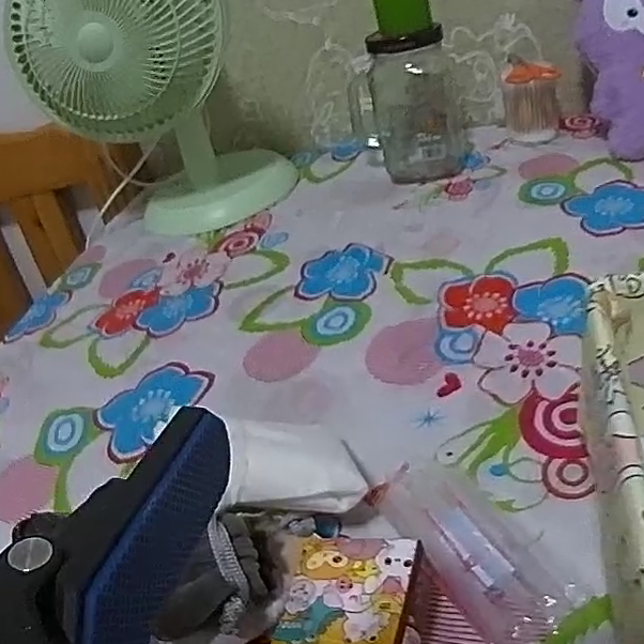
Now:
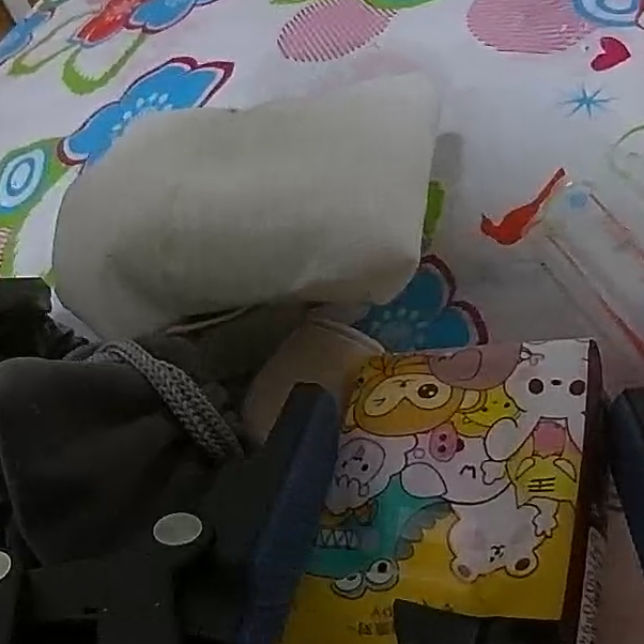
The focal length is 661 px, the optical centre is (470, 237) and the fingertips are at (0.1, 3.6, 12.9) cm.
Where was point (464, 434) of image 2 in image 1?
[352, 581]
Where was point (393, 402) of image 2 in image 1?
[320, 563]
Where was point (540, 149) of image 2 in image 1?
[395, 449]
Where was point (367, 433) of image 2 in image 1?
[307, 577]
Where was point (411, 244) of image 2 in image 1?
[321, 508]
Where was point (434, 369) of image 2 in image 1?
[341, 548]
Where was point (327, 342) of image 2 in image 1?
[289, 539]
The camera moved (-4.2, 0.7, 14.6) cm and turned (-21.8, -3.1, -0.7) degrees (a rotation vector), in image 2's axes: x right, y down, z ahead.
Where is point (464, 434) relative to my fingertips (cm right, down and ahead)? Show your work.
Match in image 1: (352, 581)
Lens distortion: too large to triangulate
Depth ≈ 10.5 cm
Right of the camera = (x − centre x) × depth / focal length = (464 − 470) × 10.5 / 661 = -0.1 cm
Down from the camera = (y − centre y) × depth / focal length = (434 − 237) × 10.5 / 661 = 3.1 cm
From the fingertips = (right, down, depth) − fingertips = (-0.1, 3.1, 10.5) − (0.1, 3.6, 12.9) = (-0.2, -0.5, -2.4) cm
If I closed now, would that point be between the fingertips? maybe
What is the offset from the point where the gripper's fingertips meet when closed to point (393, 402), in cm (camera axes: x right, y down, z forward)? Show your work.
Match in image 1: (320, 563)
Lens distortion: too large to triangulate
Depth ≈ 11.3 cm
Right of the camera = (x − centre x) × depth / focal length = (393 − 470) × 11.3 / 661 = -1.3 cm
Down from the camera = (y − centre y) × depth / focal length = (402 − 237) × 11.3 / 661 = 2.8 cm
From the fingertips = (right, down, depth) − fingertips = (-1.3, 2.8, 11.3) − (0.1, 3.6, 12.9) = (-1.4, -0.8, -1.6) cm
If I closed now, would that point be between the fingertips? maybe
